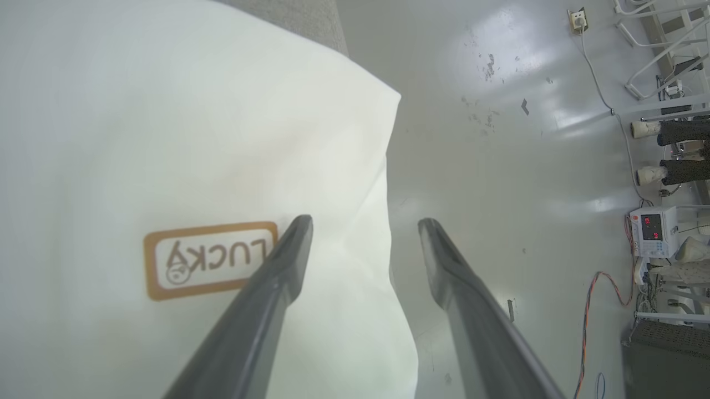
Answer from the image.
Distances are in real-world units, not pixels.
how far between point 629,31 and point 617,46 0.27 meters
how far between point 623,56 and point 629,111 0.33 meters
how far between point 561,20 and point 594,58 0.30 meters
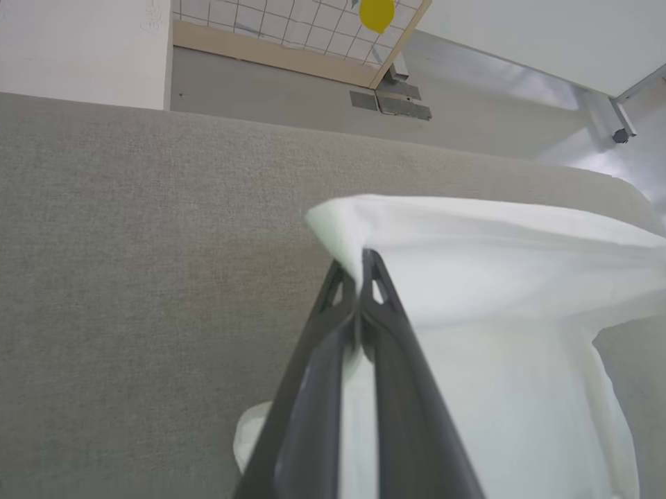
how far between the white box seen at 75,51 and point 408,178 0.47 meters
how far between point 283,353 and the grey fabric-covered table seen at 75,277 0.12 meters
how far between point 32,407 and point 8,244 0.08 meters
